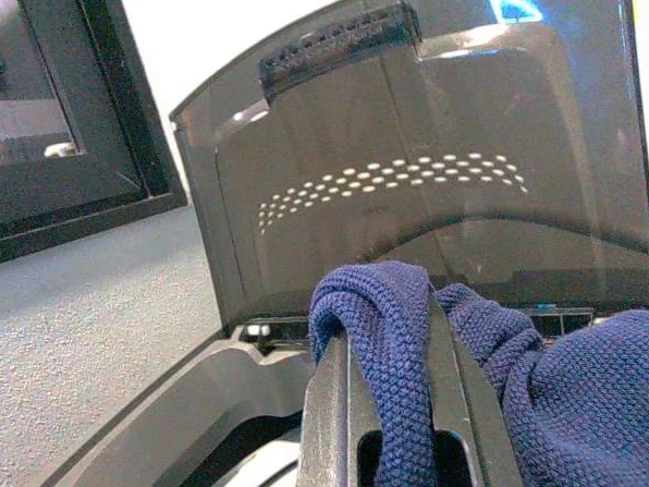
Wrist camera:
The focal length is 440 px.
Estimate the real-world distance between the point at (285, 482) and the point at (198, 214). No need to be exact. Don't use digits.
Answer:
three hundred eight millimetres
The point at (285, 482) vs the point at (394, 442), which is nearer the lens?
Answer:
the point at (394, 442)
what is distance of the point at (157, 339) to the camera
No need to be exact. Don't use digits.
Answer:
six hundred seventeen millimetres
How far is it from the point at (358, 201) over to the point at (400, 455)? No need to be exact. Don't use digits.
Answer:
three hundred fifty-six millimetres
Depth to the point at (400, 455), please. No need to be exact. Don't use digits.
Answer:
sixty-five millimetres
